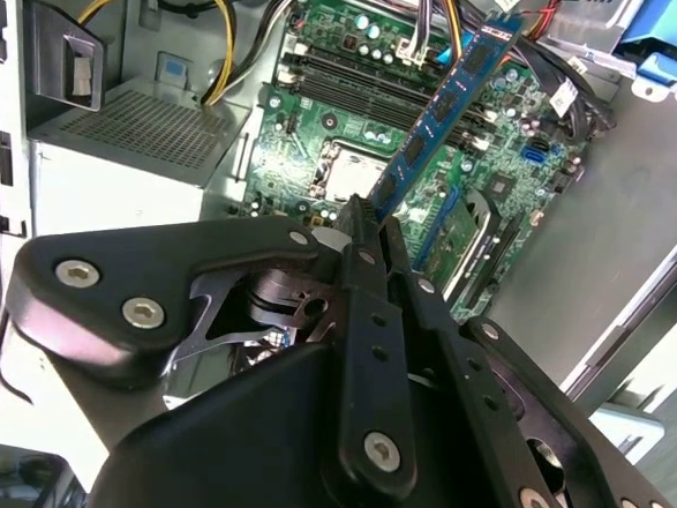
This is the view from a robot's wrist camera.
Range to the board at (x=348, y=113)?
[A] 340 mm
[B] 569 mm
A
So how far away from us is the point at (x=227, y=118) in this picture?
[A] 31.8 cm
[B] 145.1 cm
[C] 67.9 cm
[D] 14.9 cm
A
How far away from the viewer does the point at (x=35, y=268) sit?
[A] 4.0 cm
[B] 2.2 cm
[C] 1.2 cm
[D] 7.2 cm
D
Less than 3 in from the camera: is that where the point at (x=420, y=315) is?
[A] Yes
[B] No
B
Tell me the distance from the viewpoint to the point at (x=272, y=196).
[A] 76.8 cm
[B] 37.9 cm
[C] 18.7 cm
B
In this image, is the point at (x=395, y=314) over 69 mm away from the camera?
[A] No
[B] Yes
B
